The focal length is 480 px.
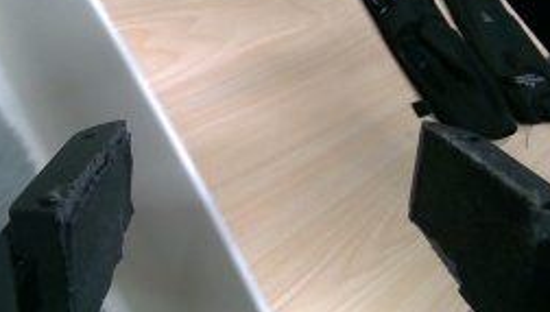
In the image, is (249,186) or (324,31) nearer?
(249,186)

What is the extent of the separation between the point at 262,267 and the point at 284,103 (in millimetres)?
113

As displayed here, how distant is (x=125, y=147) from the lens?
0.095 m

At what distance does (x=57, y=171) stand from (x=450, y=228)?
71 mm

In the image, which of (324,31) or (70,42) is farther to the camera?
(324,31)

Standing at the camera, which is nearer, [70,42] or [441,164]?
[441,164]

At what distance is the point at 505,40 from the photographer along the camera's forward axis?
0.496 meters

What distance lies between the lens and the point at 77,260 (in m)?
0.071

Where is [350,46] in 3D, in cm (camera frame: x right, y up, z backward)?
(6.0, 8.8, -38.3)

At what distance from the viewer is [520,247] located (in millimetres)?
74

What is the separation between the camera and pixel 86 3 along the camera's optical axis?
0.158 meters

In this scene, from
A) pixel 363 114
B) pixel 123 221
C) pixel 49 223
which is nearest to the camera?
pixel 49 223

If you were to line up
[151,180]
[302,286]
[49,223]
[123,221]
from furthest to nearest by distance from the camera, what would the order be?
[302,286] > [151,180] > [123,221] > [49,223]

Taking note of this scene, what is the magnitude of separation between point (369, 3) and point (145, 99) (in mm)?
312

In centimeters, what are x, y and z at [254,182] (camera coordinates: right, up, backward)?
(-1.3, -1.5, -28.2)

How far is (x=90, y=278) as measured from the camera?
7.7cm

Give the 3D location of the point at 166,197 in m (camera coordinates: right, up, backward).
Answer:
(-0.037, -0.014, -0.161)

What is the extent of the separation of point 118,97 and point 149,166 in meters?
0.027

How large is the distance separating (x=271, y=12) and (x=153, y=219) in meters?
0.229

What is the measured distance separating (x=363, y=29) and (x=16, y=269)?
0.376 m

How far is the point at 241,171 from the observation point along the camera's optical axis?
28.0cm

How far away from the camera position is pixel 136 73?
155mm

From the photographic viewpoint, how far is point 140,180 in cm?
16.9
